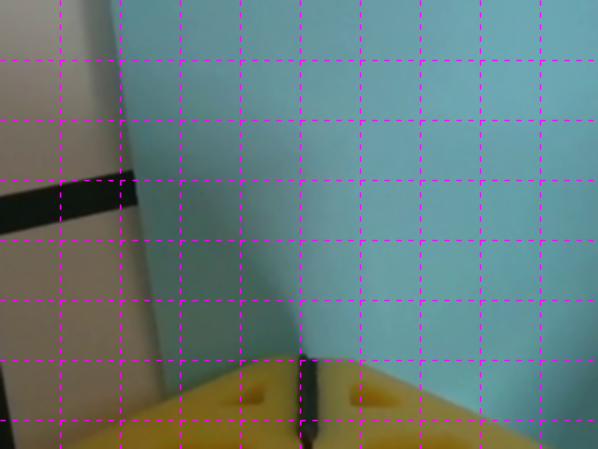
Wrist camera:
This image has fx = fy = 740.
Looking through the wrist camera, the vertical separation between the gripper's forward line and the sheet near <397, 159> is 22mm up.
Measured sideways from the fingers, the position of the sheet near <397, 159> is 12mm right.
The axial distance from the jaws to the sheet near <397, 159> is 21mm.
